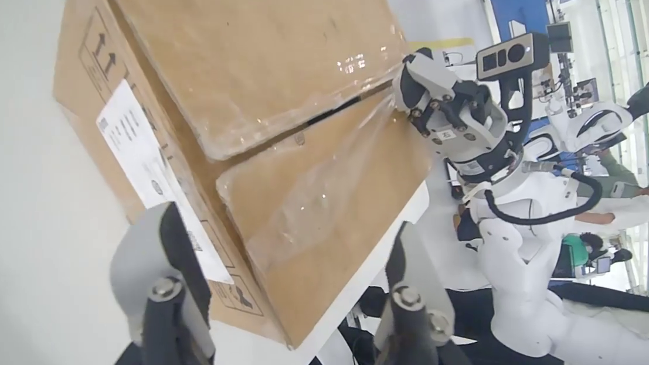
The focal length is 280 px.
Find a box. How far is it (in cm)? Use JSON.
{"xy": [231, 49], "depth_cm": 14.6}
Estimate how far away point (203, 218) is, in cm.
15.8
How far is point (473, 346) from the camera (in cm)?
86.2
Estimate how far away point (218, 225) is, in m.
0.153
